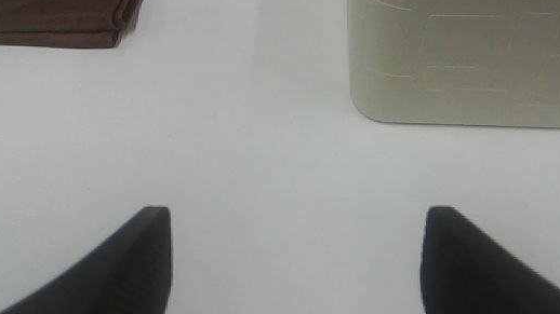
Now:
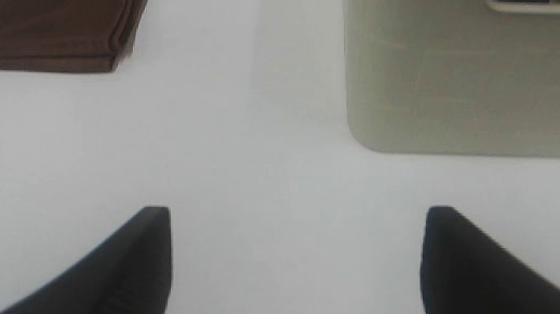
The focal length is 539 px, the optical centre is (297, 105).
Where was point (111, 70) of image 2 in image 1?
[114, 46]
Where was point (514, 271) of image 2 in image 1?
on the gripper
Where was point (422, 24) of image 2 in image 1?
out of view
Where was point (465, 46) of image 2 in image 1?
[469, 10]
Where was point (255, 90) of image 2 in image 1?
[258, 66]
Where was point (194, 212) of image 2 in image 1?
[196, 182]
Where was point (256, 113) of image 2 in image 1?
[259, 89]
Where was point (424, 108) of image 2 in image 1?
[427, 77]
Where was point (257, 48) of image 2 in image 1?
[260, 26]
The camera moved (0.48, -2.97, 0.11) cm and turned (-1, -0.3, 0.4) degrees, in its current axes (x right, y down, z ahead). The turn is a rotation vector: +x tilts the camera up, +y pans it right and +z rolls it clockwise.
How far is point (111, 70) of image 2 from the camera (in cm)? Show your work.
In image 1: (114, 46)
Lens distortion: small
With the camera's turn undone = (114, 46) rotated by (1, 0.3, -0.4) degrees = (116, 38)
Shift in y = 38 - 70 = -32 px
Pixels from centre = 38 - 105 = -67 px
Depth = (focal length * move down - pixels from centre * move ahead) / shift = (539 * (-2.97) - (-67) * 0.11) / (-32) = (-1600.83 - (-7.37)) / (-32) = -1593.46 / (-32) = 49.8 cm
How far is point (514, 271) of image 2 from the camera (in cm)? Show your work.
In image 1: it moves with the camera, so can't triangulate
Depth by eye ~ 9.1 cm
